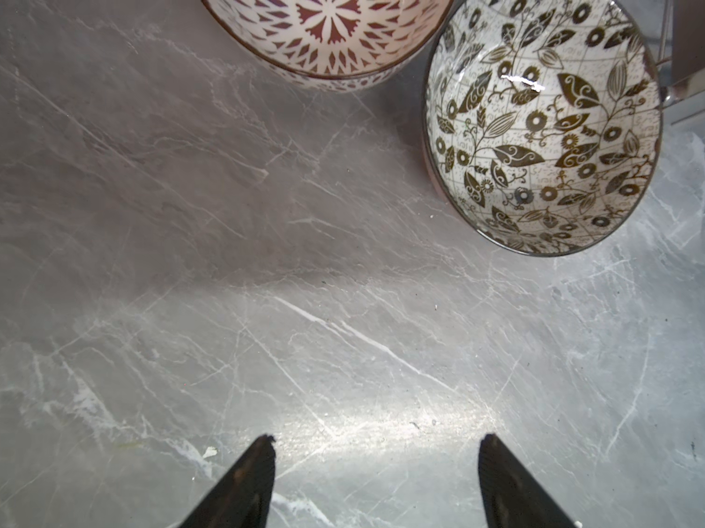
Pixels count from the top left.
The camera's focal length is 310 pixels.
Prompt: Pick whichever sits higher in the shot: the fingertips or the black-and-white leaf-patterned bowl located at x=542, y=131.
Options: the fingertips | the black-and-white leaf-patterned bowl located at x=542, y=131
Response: the black-and-white leaf-patterned bowl located at x=542, y=131

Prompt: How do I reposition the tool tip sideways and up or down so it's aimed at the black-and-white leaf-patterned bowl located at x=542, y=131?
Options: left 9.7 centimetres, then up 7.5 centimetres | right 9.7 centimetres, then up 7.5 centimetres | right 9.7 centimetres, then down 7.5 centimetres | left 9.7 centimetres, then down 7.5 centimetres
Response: right 9.7 centimetres, then up 7.5 centimetres

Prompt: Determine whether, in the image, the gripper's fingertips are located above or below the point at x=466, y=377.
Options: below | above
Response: below

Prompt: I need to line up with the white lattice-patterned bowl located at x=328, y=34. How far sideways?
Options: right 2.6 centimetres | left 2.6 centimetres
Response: left 2.6 centimetres

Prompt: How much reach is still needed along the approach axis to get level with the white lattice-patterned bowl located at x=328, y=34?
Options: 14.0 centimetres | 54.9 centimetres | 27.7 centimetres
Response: 14.0 centimetres

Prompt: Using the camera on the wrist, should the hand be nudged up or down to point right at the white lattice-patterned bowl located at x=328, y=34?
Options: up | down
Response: up

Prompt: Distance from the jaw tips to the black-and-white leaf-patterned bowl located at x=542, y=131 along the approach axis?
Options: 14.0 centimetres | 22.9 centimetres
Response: 14.0 centimetres

